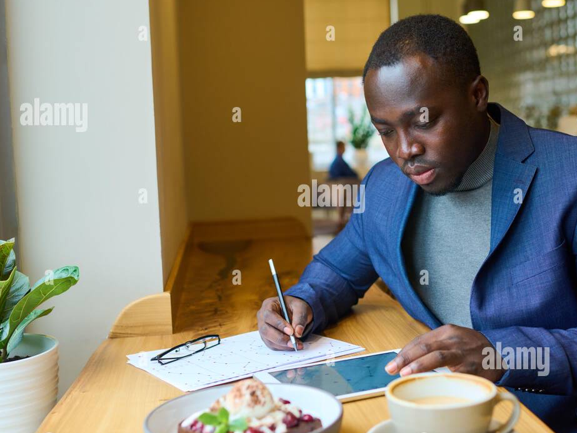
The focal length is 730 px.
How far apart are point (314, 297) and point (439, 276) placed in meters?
0.28

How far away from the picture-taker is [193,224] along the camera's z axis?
11.5ft

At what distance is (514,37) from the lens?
9.07 m

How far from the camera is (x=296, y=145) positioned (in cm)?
373

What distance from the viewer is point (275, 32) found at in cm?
370

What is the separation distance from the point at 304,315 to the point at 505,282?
1.36 feet

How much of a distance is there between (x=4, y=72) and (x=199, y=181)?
200cm

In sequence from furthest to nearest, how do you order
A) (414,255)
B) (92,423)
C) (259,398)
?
(414,255) > (92,423) > (259,398)

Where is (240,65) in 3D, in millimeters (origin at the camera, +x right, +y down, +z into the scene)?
(-235, -752, 3673)

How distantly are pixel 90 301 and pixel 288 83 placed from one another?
88.1 inches

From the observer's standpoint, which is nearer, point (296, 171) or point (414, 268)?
point (414, 268)

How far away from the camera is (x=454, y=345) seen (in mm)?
1116

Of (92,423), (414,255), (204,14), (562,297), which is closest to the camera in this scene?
(92,423)

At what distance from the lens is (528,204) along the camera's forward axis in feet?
4.59

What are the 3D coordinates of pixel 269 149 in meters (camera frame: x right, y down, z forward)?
(-0.09, -0.34, 3.71)

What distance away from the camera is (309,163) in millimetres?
3795

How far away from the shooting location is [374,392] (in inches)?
44.0

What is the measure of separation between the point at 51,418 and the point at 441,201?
3.03 feet

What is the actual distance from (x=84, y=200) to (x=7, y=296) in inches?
16.4

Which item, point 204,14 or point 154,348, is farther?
point 204,14

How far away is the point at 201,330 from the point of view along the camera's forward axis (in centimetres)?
167

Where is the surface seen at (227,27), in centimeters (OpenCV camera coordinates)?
(-30, -93, 365)

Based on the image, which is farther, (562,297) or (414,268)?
(414,268)
